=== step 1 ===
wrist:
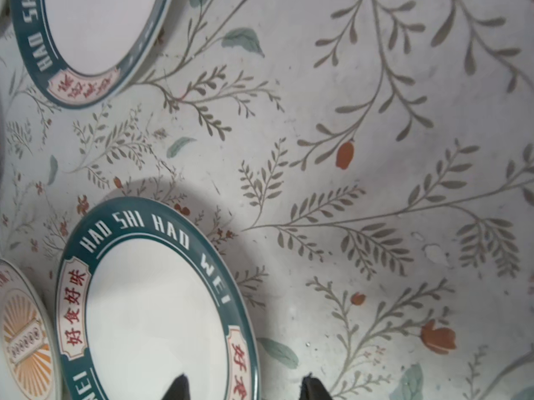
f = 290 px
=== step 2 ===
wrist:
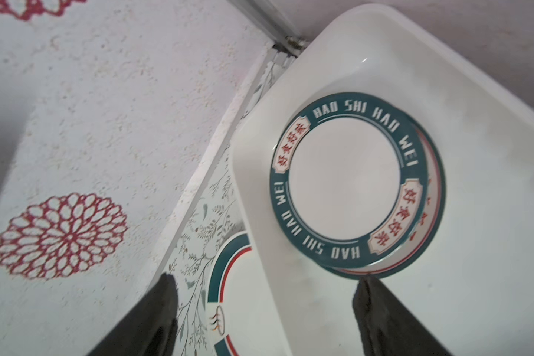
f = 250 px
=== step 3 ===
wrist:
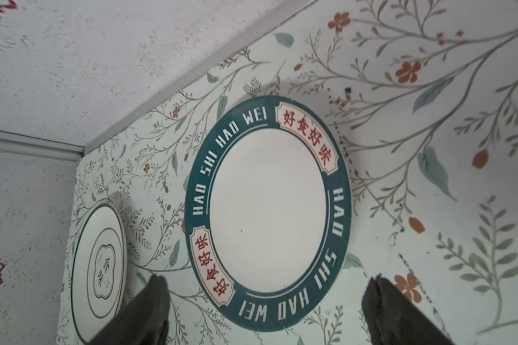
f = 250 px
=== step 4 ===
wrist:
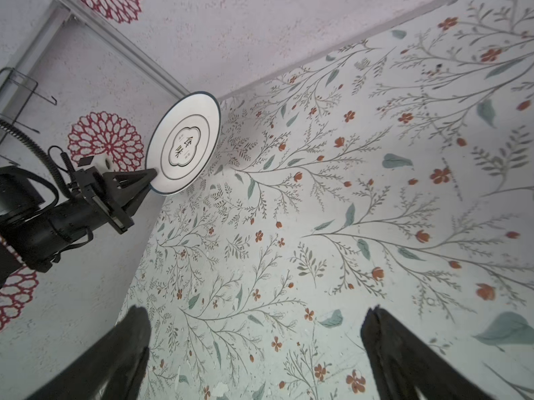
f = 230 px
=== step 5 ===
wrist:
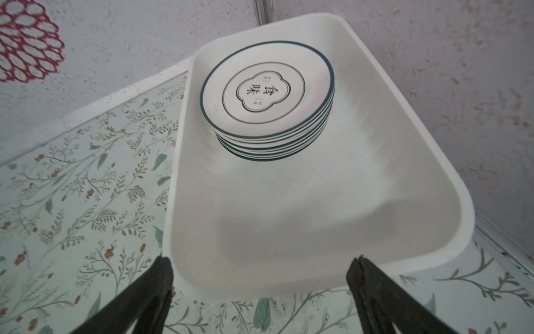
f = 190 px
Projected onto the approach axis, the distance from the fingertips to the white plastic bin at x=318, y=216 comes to 110 mm.
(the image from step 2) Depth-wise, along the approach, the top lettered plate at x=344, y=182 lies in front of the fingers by 187 mm.
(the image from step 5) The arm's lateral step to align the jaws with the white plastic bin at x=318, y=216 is 62 mm right.
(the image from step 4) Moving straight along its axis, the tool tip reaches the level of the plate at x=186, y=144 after 328 mm.
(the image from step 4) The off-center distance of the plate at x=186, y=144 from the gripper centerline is 134 mm left.
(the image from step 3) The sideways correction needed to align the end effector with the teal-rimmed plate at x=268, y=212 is 3 mm left.
